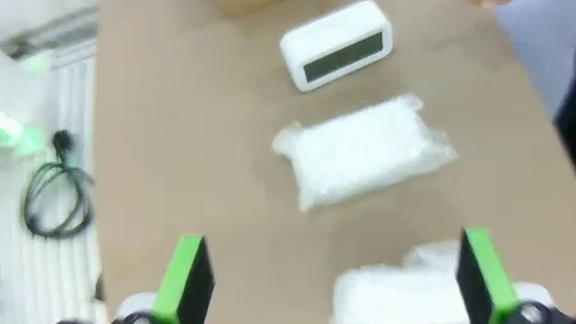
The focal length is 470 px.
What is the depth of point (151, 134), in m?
0.599
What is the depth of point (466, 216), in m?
0.504
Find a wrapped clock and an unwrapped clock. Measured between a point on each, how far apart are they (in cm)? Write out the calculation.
Wrapped clock: pixel (362, 149), depth ≈ 50.0 cm
Unwrapped clock: pixel (336, 45), depth ≈ 54.6 cm
Difference in the image plane ≈ 12.2 cm
Depth difference = 54.6 - 50.0 = 4.6 cm
Distance = √(difference in the image plane² + depth difference²) = √(12.2² + 4.6²) = 13.0 cm
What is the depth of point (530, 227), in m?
0.487
